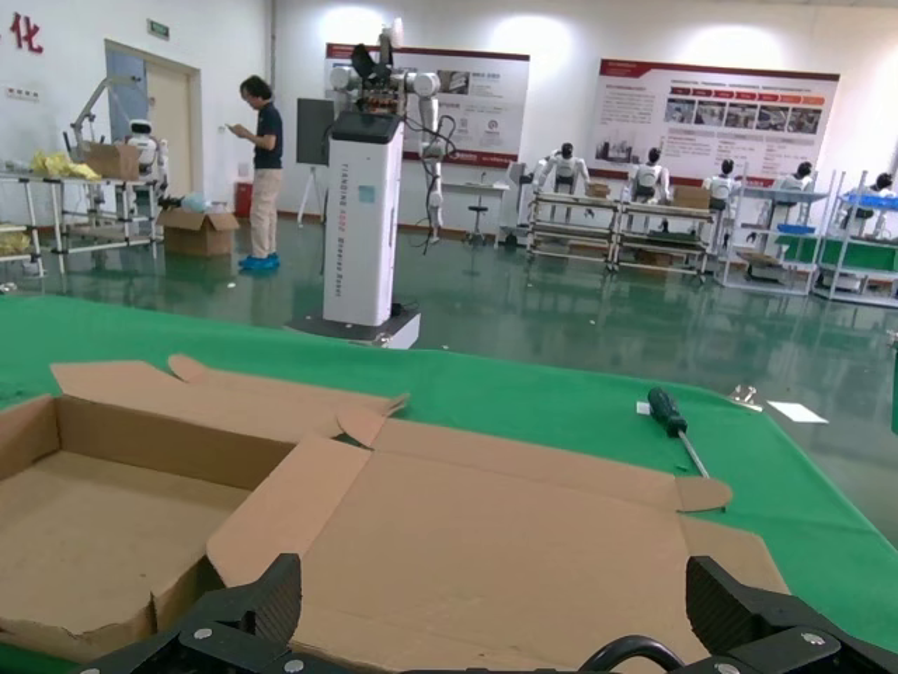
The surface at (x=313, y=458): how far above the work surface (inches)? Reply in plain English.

Measured up from the work surface, the surface at (x=313, y=458) is at 2.8 inches.

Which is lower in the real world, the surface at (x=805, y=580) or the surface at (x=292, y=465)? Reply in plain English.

The one that's lower is the surface at (x=805, y=580).

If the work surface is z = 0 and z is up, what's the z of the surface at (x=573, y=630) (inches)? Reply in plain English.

Measured up from the work surface, the surface at (x=573, y=630) is at 2.1 inches.

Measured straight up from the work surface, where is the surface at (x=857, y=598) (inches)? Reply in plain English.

The surface at (x=857, y=598) is 0.0 inches above the work surface.

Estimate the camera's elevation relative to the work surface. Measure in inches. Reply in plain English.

The lens's height over the work surface is 11.2 inches.

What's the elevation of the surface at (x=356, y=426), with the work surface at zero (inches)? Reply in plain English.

The surface at (x=356, y=426) is 2.6 inches above the work surface.

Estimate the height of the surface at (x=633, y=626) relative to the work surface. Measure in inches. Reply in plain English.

The surface at (x=633, y=626) is 2.0 inches above the work surface.

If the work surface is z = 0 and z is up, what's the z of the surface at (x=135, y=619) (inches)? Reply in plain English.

Measured up from the work surface, the surface at (x=135, y=619) is at 2.4 inches.

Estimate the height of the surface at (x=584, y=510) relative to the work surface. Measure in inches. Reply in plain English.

Measured up from the work surface, the surface at (x=584, y=510) is at 2.2 inches.

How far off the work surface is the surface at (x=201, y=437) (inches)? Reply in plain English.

Measured up from the work surface, the surface at (x=201, y=437) is at 1.7 inches.

